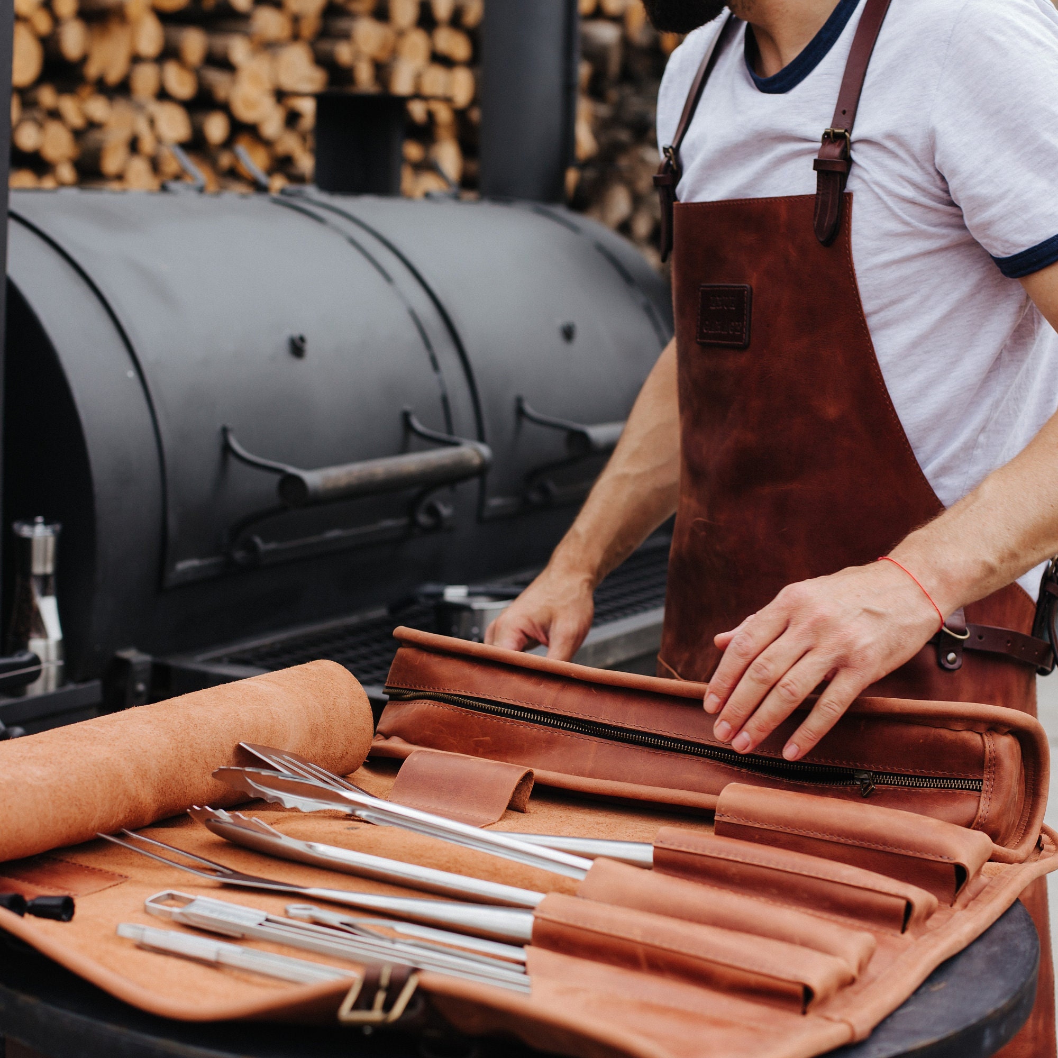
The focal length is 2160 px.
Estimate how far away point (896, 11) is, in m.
1.506
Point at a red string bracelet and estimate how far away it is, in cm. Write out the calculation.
Position in the image: (916, 582)
Edges: (886, 554), (942, 626)
Apparent size = √((942 - 886)² + (626 - 554)²) = 91 px
Actual size ≈ 5.8 cm
Distance from the camera = focal length × actual size / apparent size = 2160 × 5.8 / 91 = 137.7 cm
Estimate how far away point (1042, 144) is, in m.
1.418
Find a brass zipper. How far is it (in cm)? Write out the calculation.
Position in the image: (698, 750)
Edges: (385, 691), (977, 792)
Apparent size = √((977 - 385)² + (792 - 691)²) = 601 px
Actual size ≈ 38.3 cm
Distance from the camera = focal length × actual size / apparent size = 2160 × 38.3 / 601 = 137.7 cm
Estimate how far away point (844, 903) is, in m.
1.193
